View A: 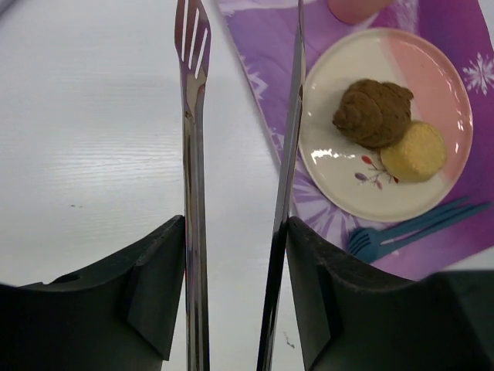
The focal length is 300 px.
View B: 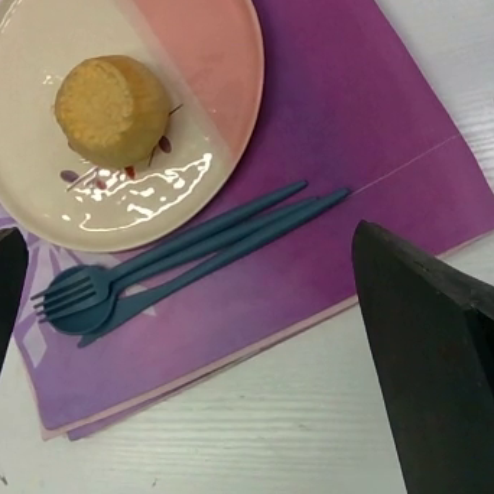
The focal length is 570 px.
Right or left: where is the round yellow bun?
Left.

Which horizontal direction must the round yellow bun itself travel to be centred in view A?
Left.

